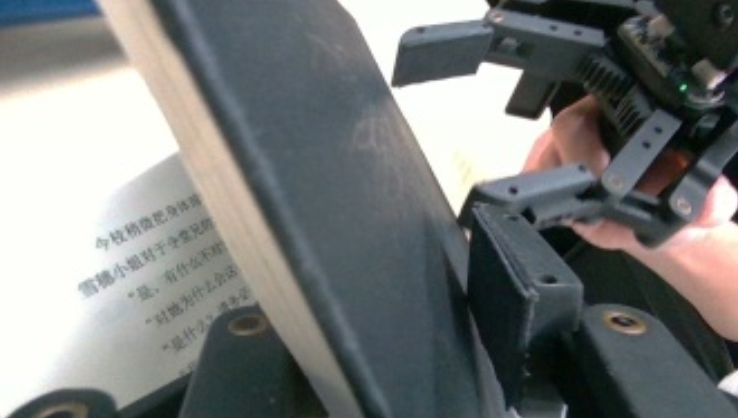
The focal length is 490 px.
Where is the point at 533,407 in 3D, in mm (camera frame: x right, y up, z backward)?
(27, -33, -80)

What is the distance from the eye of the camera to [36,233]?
0.111 meters

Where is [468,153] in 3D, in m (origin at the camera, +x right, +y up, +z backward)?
(0.063, 0.035, -0.308)

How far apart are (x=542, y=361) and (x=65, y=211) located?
0.113m

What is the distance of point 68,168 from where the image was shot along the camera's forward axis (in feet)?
0.400

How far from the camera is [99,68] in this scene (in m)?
0.139

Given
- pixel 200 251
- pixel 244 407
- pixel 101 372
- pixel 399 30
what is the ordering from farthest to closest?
pixel 399 30
pixel 200 251
pixel 101 372
pixel 244 407

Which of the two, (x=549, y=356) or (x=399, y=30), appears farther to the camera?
(x=399, y=30)

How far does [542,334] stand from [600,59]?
163 millimetres

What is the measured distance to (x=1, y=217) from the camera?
107 mm

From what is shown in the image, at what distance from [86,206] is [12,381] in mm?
43

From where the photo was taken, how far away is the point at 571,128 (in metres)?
0.222

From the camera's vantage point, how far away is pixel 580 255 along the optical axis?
420 millimetres

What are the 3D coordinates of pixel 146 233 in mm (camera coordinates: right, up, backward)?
(-61, -7, -131)

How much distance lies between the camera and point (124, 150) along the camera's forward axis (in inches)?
5.33

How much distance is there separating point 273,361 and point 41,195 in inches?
3.36

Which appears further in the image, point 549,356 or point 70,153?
point 70,153

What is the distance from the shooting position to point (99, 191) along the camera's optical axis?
126mm

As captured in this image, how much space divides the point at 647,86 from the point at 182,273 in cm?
18.3

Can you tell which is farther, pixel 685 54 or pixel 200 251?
pixel 685 54

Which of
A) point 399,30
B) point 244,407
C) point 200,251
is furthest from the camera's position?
point 399,30

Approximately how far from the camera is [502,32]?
0.194m

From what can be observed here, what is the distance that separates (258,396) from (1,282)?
0.079 metres
